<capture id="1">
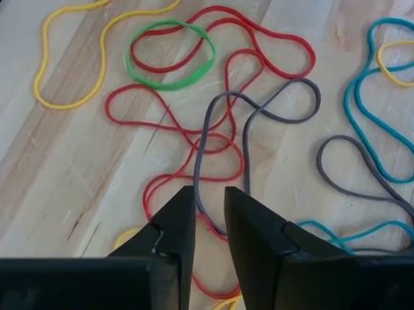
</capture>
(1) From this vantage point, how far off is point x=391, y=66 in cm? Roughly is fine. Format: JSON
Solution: {"estimate_cm": 21}
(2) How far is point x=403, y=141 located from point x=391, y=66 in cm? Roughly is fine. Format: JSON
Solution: {"estimate_cm": 6}
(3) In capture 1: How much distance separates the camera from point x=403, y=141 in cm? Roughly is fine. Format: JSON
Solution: {"estimate_cm": 19}
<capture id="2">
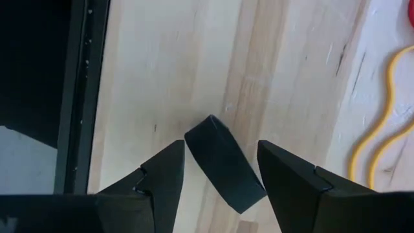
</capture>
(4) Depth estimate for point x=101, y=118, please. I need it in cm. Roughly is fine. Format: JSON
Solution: {"estimate_cm": 12}
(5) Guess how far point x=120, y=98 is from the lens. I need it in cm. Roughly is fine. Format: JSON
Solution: {"estimate_cm": 12}
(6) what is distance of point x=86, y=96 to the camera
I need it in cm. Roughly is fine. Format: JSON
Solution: {"estimate_cm": 12}
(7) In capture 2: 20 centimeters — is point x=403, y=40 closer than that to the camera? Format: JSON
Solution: {"estimate": true}
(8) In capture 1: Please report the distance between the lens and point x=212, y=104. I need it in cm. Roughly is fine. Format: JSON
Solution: {"estimate_cm": 17}
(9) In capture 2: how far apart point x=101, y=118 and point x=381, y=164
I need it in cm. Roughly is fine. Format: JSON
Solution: {"estimate_cm": 17}
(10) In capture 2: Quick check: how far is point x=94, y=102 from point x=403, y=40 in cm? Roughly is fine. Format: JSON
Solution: {"estimate_cm": 18}
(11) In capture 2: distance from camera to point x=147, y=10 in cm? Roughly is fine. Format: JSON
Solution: {"estimate_cm": 11}
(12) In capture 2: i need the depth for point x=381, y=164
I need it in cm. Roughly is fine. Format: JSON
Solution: {"estimate_cm": 13}
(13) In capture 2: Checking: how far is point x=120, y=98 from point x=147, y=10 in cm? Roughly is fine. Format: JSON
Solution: {"estimate_cm": 5}
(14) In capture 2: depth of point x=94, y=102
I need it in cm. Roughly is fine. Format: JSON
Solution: {"estimate_cm": 12}
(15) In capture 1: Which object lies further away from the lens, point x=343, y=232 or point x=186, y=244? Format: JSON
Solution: {"estimate": "point x=343, y=232"}
